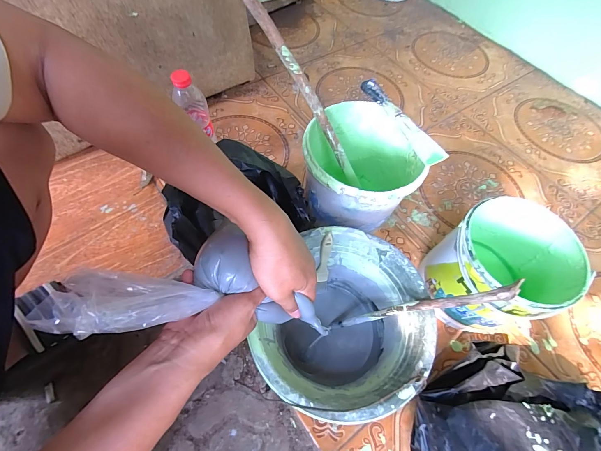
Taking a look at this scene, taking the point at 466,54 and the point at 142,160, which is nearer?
the point at 142,160

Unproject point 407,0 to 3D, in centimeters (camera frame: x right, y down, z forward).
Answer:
(39.7, -83.2, 114.1)

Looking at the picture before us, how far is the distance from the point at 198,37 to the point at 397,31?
2.438 ft

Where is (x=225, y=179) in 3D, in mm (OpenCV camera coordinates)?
(-68, -41, 276)

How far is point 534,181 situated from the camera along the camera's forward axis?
2.499 feet

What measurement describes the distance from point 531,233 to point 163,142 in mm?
564

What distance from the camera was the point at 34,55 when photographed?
9.02 inches

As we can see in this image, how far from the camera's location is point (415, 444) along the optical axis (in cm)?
43.3

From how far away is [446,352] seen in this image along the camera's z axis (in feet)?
1.813

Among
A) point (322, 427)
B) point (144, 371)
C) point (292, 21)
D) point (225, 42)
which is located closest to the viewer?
point (144, 371)

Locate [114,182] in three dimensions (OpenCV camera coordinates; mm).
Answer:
(-411, -94, 674)

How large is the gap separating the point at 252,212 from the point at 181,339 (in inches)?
5.31

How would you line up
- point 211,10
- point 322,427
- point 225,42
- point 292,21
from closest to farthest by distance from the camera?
point 322,427 → point 211,10 → point 225,42 → point 292,21

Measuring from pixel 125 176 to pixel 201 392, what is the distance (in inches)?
18.91

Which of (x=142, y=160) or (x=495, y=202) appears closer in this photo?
(x=142, y=160)

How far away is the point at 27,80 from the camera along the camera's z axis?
23.7cm

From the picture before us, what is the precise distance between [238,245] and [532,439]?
40.0cm

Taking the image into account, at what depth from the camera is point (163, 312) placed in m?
0.280

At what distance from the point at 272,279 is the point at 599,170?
956mm

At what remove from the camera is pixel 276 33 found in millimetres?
443

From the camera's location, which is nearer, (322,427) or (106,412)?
(106,412)

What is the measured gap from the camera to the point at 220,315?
29.3cm

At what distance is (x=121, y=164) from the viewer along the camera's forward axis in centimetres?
69.5
